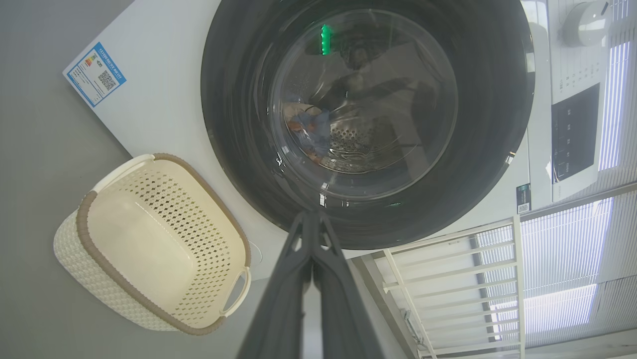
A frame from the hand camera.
The z-distance from the camera to pixel 181,209 is 19.5 in.
Pixel 417,89 has a depth from the camera of 14.3 in.
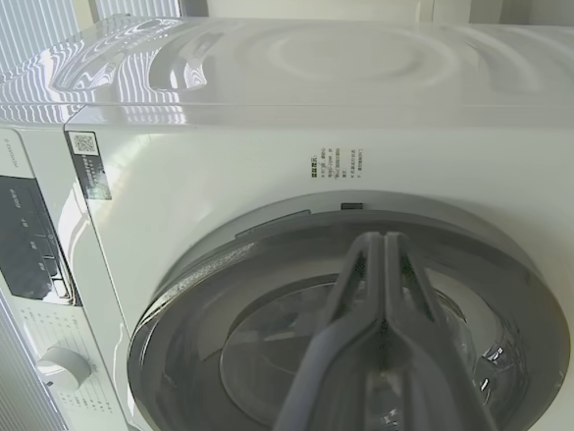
The z-distance from the camera to pixel 310,206 is 16.3 in.
Pixel 378,173 has a depth from the camera of 16.4 in.
